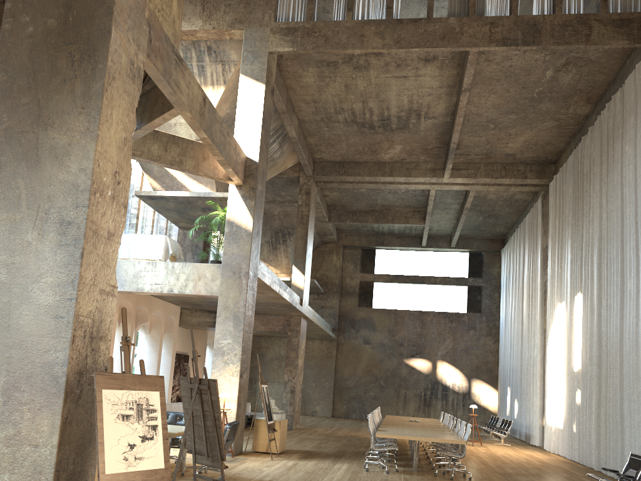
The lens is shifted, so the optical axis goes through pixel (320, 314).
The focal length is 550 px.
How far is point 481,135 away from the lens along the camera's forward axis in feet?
54.5

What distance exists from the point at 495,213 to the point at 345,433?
1183cm

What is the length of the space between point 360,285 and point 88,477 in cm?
2393

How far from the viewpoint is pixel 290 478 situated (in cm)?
903

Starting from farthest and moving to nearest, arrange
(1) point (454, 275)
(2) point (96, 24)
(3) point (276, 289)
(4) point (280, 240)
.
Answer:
(1) point (454, 275), (4) point (280, 240), (3) point (276, 289), (2) point (96, 24)

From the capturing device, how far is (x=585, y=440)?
13360mm

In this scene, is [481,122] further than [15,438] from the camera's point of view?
Yes

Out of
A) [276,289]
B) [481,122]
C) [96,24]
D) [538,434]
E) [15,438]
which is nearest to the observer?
[15,438]

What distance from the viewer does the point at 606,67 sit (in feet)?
42.1

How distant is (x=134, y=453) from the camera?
450cm

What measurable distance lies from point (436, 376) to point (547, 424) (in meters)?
10.2

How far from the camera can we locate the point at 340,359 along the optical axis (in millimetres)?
27876

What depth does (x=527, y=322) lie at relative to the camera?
20.4 meters

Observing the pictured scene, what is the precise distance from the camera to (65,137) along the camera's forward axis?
477 centimetres

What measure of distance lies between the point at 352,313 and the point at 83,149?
23.7m

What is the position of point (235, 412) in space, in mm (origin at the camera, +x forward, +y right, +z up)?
(11201, -1740, -1984)

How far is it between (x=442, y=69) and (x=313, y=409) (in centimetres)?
1792

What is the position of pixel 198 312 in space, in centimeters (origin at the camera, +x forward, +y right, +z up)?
(1929, -429, 7)

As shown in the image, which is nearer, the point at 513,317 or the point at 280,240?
the point at 513,317

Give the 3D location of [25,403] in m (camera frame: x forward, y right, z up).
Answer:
(4.48, -2.40, -0.72)

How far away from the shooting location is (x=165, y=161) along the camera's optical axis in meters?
11.0

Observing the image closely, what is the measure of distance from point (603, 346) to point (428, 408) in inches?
586

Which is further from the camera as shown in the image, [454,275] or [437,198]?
[454,275]
